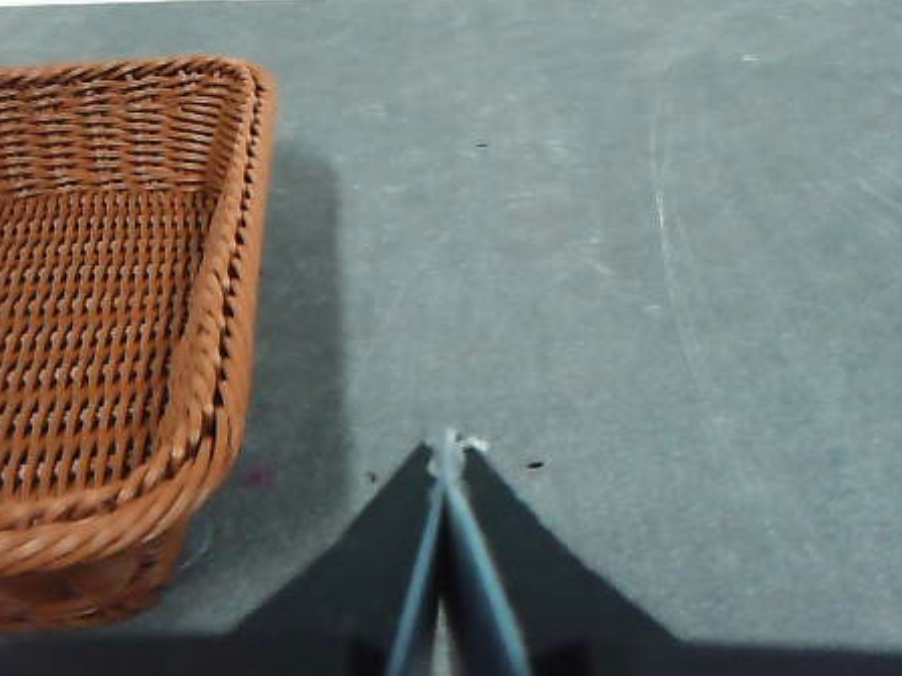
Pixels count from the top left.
Looking down from my wrist, is the basket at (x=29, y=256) off to my left? Return a boolean.
true
What advance is still needed to bring the fingertips level with the basket?
approx. 23.8 centimeters
